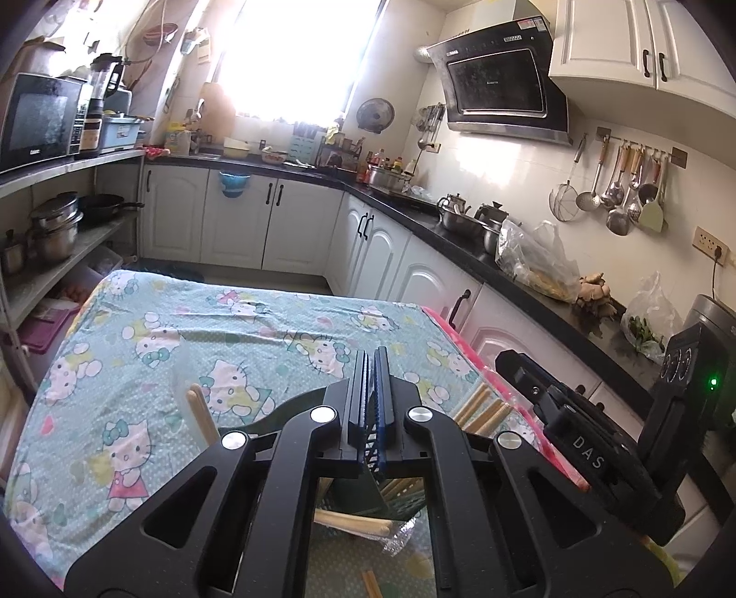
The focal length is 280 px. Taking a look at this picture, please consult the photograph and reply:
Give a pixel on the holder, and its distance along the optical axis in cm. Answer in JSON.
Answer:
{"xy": [396, 502], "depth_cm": 16.7}

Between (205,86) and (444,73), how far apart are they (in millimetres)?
1642

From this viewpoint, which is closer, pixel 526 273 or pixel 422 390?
pixel 422 390

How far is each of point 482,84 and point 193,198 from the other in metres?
1.70

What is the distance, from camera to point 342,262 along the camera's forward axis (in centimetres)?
161.4

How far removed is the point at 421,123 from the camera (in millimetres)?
1894

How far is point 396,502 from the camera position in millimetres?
167

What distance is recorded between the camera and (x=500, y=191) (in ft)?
4.18

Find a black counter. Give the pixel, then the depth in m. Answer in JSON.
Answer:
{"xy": [506, 272], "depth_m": 0.617}

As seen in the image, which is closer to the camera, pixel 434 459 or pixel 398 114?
pixel 434 459

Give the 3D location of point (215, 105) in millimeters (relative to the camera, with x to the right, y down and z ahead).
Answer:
(-1091, -1356, 1486)

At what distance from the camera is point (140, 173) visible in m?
1.09

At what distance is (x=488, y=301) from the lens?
2.171ft

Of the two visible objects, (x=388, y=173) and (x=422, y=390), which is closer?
(x=422, y=390)

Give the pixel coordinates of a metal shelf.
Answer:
(81, 256)

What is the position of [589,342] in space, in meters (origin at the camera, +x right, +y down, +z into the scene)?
(0.396, 0.087, 0.389)

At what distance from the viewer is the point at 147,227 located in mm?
1281

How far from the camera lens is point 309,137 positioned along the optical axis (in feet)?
6.17

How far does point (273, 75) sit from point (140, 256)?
5.302 feet

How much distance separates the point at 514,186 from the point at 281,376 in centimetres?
133.3
